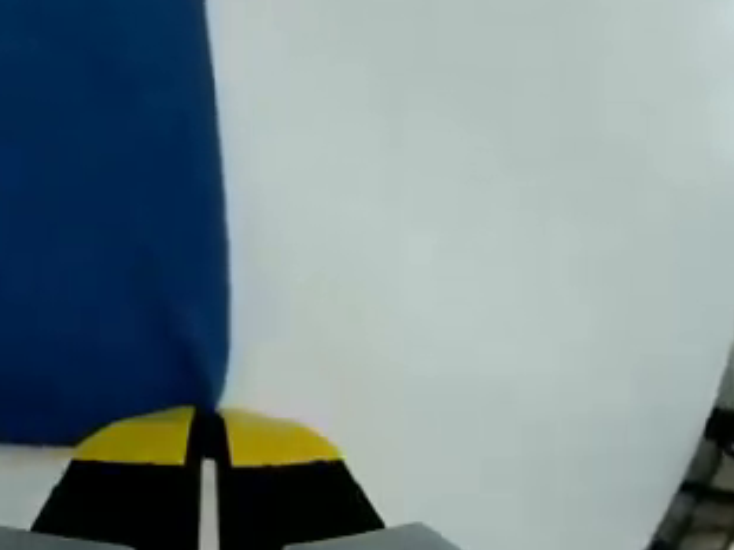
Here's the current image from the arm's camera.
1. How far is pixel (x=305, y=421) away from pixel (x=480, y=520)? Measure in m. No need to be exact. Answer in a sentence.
The Euclidean distance from pixel (x=305, y=421) to pixel (x=480, y=520) measures 0.09 meters.
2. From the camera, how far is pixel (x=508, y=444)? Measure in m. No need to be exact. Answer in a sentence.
Seen from the camera, pixel (x=508, y=444) lies at a depth of 0.19 meters.
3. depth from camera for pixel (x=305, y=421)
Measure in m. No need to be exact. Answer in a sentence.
The camera is separated from pixel (x=305, y=421) by 0.15 meters.
